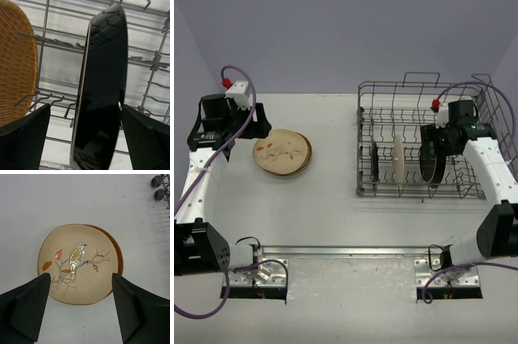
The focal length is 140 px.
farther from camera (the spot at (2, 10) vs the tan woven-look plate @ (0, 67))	tan woven-look plate @ (0, 67)
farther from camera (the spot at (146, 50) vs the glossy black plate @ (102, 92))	spot at (146, 50)
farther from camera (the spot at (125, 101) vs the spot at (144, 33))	spot at (125, 101)
